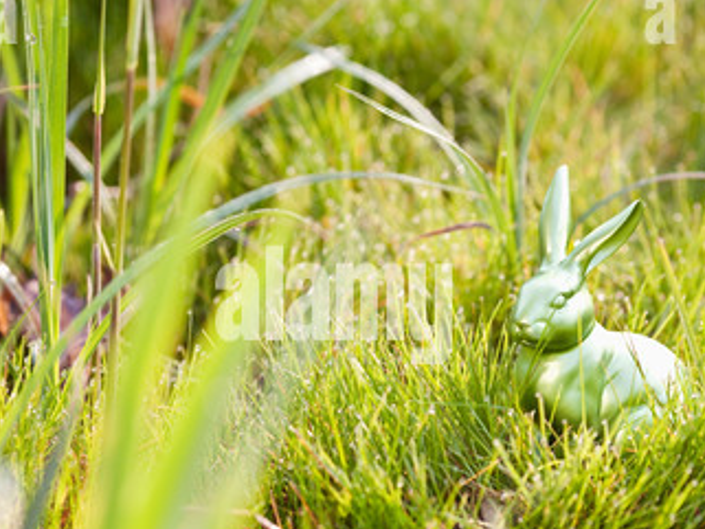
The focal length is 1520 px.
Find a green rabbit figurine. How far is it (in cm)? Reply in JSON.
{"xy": [574, 332], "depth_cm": 60.1}
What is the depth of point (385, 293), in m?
0.714
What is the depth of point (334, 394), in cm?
62.5
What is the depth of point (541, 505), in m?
0.566
